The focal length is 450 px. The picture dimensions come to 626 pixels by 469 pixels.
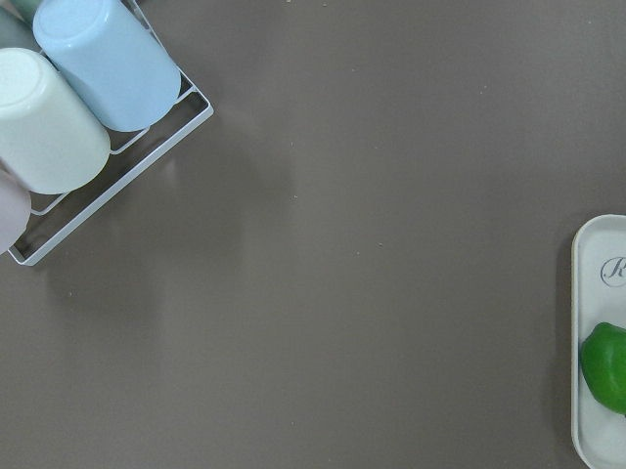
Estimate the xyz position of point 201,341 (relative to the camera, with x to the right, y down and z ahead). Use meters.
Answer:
(-0.099, 0.093, 0.405)

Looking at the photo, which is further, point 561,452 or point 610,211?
point 610,211

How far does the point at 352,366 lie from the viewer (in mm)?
398

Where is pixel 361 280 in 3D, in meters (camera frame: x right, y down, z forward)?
(0.043, 0.040, 0.411)

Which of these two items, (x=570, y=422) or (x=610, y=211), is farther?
(x=610, y=211)

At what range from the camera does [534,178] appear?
423 mm

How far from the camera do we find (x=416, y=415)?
39.0cm

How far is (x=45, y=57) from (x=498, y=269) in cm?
39.1

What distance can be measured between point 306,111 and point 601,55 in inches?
11.57

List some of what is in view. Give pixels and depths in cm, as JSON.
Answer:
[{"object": "cup rack", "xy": [123, 183], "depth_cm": 42.8}]

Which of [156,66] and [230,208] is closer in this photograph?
[156,66]

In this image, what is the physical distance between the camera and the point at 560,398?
38.9 centimetres

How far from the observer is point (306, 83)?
44.5 cm

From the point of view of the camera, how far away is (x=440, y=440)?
386mm

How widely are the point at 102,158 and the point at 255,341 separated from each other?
0.646ft

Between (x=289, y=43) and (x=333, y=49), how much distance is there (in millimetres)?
44

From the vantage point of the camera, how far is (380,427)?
389 mm

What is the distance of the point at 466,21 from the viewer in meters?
0.453
